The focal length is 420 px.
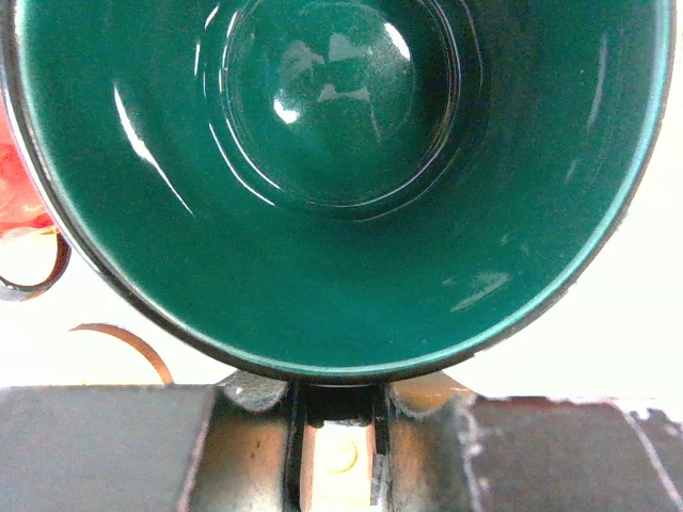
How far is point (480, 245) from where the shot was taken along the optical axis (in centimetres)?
10.2

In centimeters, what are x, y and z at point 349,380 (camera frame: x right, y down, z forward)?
(0.0, 2.4, 8.2)

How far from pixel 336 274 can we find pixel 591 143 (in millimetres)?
67

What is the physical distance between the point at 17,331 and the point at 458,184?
36.3 cm

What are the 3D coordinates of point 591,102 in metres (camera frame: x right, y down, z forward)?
(0.052, -0.033, 0.088)

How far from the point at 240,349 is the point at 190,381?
27.1 cm

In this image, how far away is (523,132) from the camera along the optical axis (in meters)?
0.108

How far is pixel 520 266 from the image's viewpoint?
0.289 ft

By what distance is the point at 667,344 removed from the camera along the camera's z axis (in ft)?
0.856

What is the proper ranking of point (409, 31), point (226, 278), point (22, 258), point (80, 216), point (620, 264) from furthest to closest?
point (22, 258) → point (620, 264) → point (409, 31) → point (226, 278) → point (80, 216)

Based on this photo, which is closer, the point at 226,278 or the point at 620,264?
the point at 226,278

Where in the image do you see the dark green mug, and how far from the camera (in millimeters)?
[343, 181], 152 millimeters

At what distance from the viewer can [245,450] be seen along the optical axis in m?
0.031

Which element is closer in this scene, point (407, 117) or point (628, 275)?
point (407, 117)

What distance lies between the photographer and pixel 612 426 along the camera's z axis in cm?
3.3

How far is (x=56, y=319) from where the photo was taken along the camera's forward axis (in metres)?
0.317

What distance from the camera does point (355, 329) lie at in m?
0.091

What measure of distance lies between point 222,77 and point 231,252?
6.6 cm
